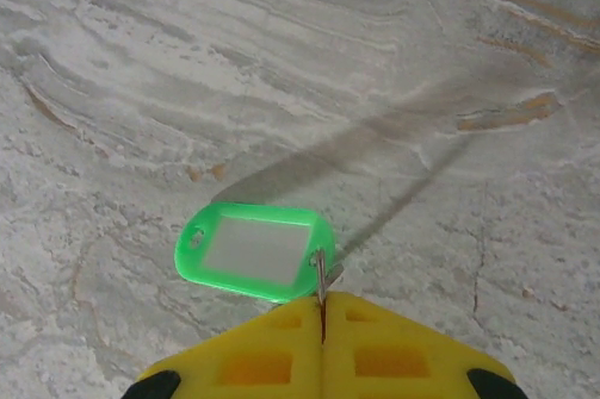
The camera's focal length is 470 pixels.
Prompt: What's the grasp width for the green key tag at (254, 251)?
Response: 1.0 in.

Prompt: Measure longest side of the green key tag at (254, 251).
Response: 1.7 in.

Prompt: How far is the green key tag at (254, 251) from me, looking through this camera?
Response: 4.6 in.

